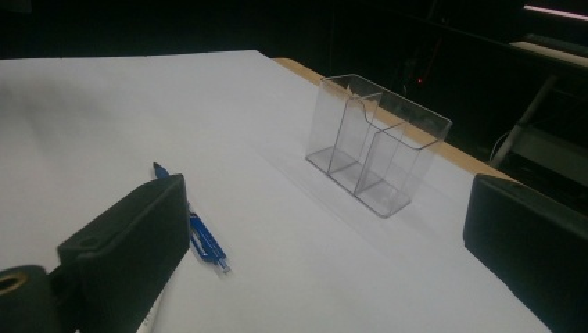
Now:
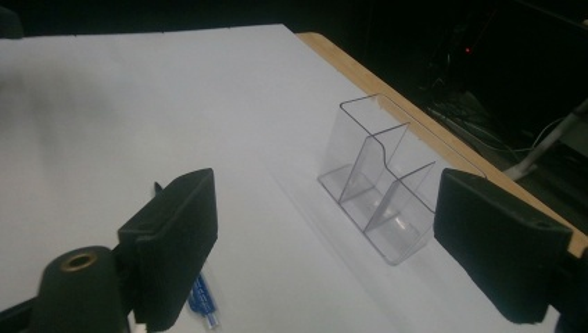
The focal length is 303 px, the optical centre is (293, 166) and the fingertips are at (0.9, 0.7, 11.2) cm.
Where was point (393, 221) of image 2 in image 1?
[378, 184]
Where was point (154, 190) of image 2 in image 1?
[154, 170]
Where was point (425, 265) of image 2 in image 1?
[412, 216]
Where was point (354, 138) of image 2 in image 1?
[333, 120]
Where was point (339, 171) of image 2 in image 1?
[323, 151]
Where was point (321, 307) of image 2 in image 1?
[324, 252]
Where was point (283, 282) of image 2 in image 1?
[285, 235]
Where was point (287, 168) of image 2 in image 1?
[276, 152]
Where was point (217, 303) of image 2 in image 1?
[224, 251]
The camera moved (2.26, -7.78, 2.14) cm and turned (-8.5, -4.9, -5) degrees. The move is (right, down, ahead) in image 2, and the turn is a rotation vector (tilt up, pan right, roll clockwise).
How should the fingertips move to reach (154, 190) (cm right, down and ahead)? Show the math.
Same point in image 1: (154, 170)
Lens distortion: small
Without the rotation = (154, 170) rotated by (8.5, 4.9, 5) degrees = (185, 115)
Shift in y = 115 - 190 = -75 px
Pixels from centre = 115 - 166 = -51 px
Depth = (focal length × move down - pixels from centre × move ahead) / shift = (303 × (-7.78) - (-51) × 2.14) / (-75) = (-2357.34 - (-109.14)) / (-75) = -2248.2 / (-75) = 30.0 cm
Right of the camera = (x - centre x) × depth / focal length = (154 - 293) × 30.0 / 303 = -13.8 cm
Down from the camera = (y - centre y) × depth / focal length = (190 - 166) × 30.0 / 303 = 2.4 cm
From the fingertips = (right, down, depth) - fingertips = (-13.8, 2.4, 30.0) - (0.9, 0.7, 11.2) = (-14.7, 1.7, 18.8) cm
Would the fingertips close on that exact spot? no
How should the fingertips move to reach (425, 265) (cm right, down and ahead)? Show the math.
Same point in image 1: (412, 216)
Lens distortion: small
Without the rotation = (412, 216) rotated by (8.5, 4.9, 5) degrees = (438, 183)
Shift in y = 183 - 265 = -82 px
Pixels from centre = 183 - 166 = 17 px
Depth = (focal length × move down - pixels from centre × move ahead) / shift = (303 × (-7.78) - 17 × 2.14) / (-82) = (-2357.34 - 36.38) / (-82) = -2393.72 / (-82) = 29.2 cm
Right of the camera = (x - centre x) × depth / focal length = (425 - 293) × 29.2 / 303 = 12.7 cm
Down from the camera = (y - centre y) × depth / focal length = (265 - 166) × 29.2 / 303 = 9.5 cm
From the fingertips = (right, down, depth) - fingertips = (12.7, 9.5, 29.2) - (0.9, 0.7, 11.2) = (11.8, 8.8, 18.0) cm
Would the fingertips close on that exact spot? no
